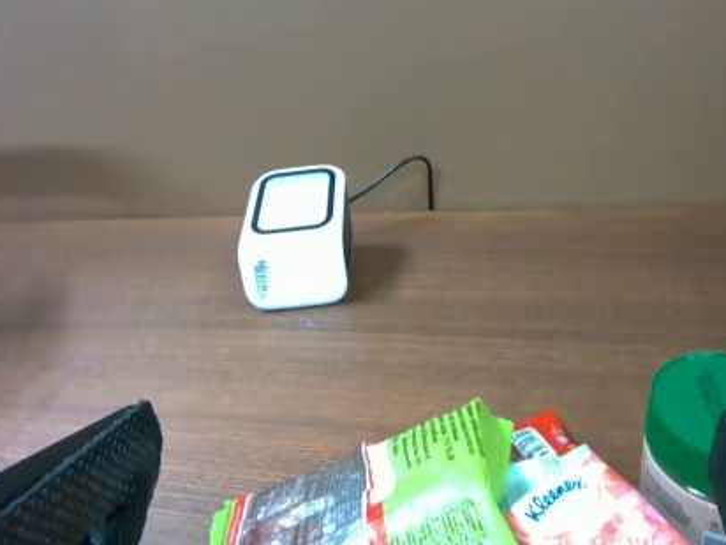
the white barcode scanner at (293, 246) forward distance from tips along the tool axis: 35 cm
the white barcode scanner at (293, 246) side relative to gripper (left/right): left
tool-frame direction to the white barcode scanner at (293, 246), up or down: down
